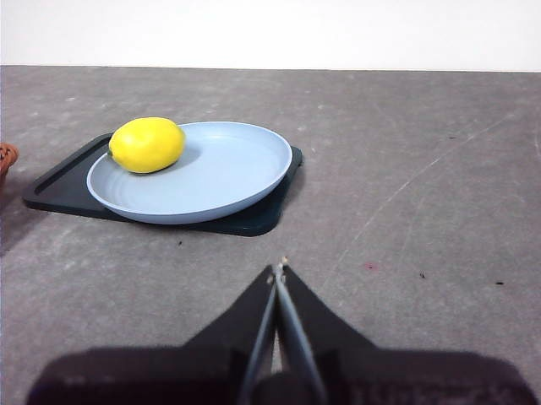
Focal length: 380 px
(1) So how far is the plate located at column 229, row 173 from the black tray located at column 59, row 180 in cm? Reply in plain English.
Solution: Estimated: 18.5 cm.
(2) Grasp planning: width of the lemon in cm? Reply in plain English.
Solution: Looks like 7.2 cm.
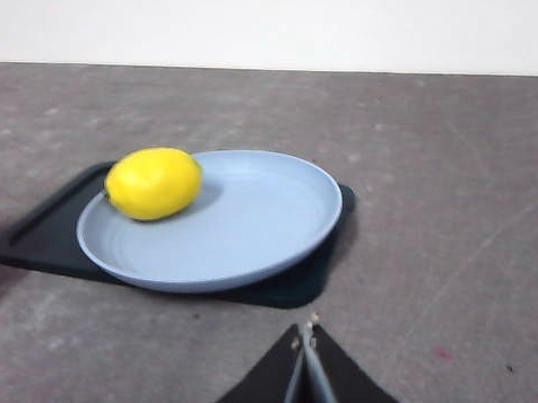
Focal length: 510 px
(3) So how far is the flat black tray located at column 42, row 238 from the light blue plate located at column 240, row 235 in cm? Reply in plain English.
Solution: Estimated: 16.4 cm.
